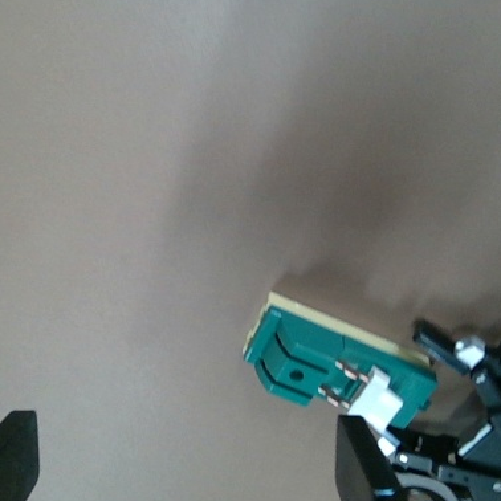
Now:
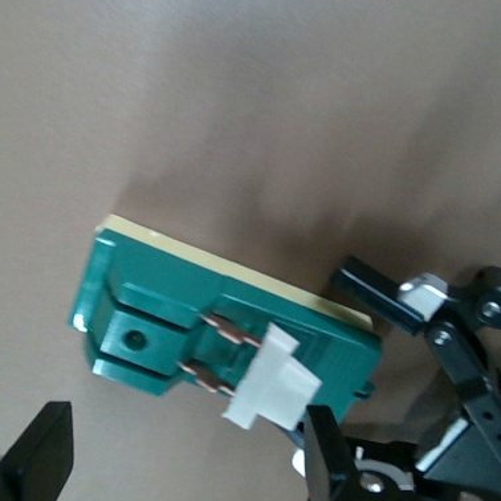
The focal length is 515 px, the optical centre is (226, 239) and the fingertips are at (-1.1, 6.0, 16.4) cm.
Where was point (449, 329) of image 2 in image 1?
[485, 374]
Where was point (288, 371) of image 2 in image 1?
[384, 396]
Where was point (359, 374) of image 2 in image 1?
[423, 396]
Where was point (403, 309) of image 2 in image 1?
[457, 361]
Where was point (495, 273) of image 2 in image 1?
out of view
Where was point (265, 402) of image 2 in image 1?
[369, 413]
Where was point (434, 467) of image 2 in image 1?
[469, 453]
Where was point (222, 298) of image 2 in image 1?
[344, 350]
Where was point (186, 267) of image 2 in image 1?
[323, 330]
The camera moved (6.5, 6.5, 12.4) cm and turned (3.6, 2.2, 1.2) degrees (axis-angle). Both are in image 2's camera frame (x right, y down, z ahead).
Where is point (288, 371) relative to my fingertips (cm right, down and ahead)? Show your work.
In image 1: (384, 396)
Lens distortion: small
Corrected for the turn = (384, 396) rotated by (-3.6, -2.2, -1.2) degrees = (369, 427)
Parallax in x = 369 - 288 = 81 px
Pixels from centre = 369 - 226 = 143 px
Depth = (focal length * move right - pixels from centre * move ahead) / parallax = (515 * 6.5 - 143 * 12.4) / 81 = (3347.5 - 1773.2) / 81 = 1574.3 / 81 = 19.4 cm
Right of the camera = (x - centre x) * depth / focal length = (288 - 226) * 19.4 / 515 = 2.3 cm
Down from the camera = (y - centre y) * depth / focal length = (371 - 239) * 19.4 / 515 = 5.0 cm
Offset = (right, down, depth) - fingertips = (2.3, 5.0, 19.4) - (-1.1, 6.0, 16.4) = (3.4, -1.0, 3.0) cm
Would the fingertips close on that exact spot? no
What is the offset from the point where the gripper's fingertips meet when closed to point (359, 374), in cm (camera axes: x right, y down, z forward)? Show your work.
In image 1: (423, 396)
Lens distortion: small
Corrected for the turn = (423, 396) rotated by (-3.6, -2.2, -1.2) degrees = (408, 426)
Parallax in y = 426 - 374 = 52 px
Pixels from centre = 426 - 239 = 187 px
Depth = (focal length * move down - pixels from centre * move ahead) / parallax = (515 * 6.5 - 187 * 12.4) / 52 = (3347.5 - 2318.8) / 52 = 1028.7 / 52 = 19.8 cm
Right of the camera = (x - centre x) * depth / focal length = (359 - 226) * 19.8 / 515 = 5.1 cm
Down from the camera = (y - centre y) * depth / focal length = (374 - 239) * 19.8 / 515 = 5.2 cm
Offset = (right, down, depth) - fingertips = (5.1, 5.2, 19.8) - (-1.1, 6.0, 16.4) = (6.2, -0.8, 3.4) cm
Would the fingertips close on that exact spot? no
